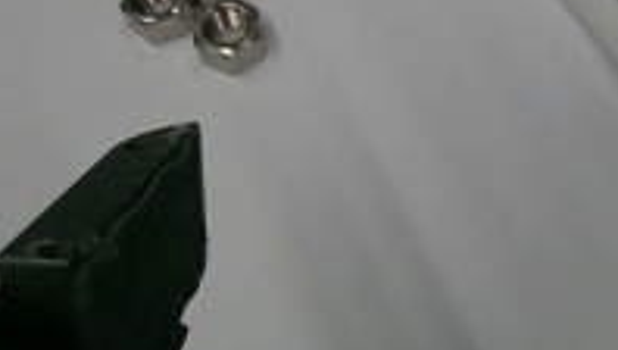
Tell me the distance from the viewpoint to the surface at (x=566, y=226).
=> 191mm.
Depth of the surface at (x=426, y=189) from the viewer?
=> 200mm.
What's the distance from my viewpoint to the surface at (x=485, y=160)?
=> 202mm.
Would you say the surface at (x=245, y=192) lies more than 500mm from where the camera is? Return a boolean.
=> False
